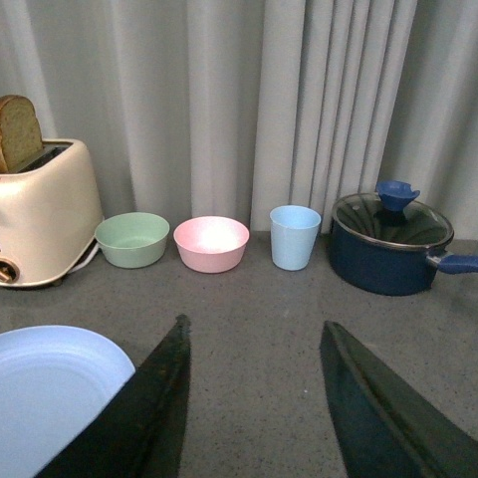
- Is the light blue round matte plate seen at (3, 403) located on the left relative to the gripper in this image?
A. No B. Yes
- B. Yes
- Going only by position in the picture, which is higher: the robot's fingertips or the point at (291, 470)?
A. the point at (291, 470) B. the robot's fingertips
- B. the robot's fingertips
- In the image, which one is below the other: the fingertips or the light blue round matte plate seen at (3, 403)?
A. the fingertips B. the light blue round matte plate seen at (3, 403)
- B. the light blue round matte plate seen at (3, 403)
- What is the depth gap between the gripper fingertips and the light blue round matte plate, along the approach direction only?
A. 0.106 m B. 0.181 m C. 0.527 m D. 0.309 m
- B. 0.181 m
